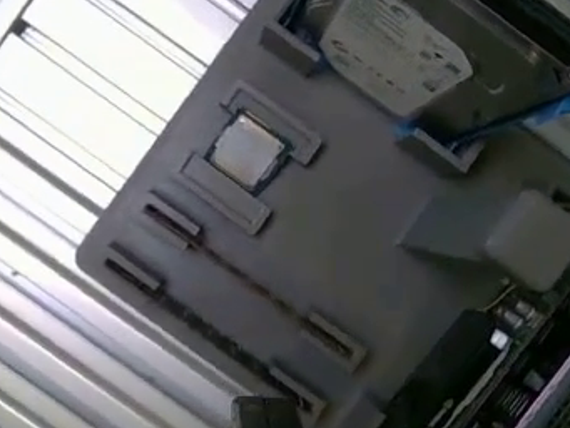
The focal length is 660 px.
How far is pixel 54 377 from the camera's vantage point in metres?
0.366

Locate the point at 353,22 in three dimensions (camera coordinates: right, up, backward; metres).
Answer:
(0.029, 0.083, -0.295)

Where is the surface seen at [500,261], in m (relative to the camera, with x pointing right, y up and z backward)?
(0.076, -0.017, -0.244)

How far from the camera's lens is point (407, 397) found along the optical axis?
0.339 meters

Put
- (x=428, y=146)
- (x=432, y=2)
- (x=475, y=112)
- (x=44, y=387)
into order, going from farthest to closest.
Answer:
(x=44, y=387), (x=428, y=146), (x=475, y=112), (x=432, y=2)

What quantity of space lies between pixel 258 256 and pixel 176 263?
4.6cm

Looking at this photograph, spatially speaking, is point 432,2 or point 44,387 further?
point 44,387

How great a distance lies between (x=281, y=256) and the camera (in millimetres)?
370

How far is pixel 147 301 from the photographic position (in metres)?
0.362

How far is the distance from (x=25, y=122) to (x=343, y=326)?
21.4cm

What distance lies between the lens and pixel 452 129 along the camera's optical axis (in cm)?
33.5

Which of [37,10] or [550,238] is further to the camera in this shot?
[37,10]

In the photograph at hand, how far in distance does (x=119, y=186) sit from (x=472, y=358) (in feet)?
0.677

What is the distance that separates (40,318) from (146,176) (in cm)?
10.2

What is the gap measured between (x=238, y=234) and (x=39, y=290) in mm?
119

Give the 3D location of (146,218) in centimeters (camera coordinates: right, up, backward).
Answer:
(-7.3, -0.2, -34.2)

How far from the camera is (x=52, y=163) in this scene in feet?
1.197

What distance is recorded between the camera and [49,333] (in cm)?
36.6

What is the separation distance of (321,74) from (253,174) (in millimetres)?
67

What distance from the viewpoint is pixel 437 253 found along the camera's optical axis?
31.7 cm

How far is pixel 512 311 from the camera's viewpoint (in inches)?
12.59

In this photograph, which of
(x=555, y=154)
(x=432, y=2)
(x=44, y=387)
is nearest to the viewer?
(x=432, y=2)

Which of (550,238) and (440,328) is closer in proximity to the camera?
(550,238)
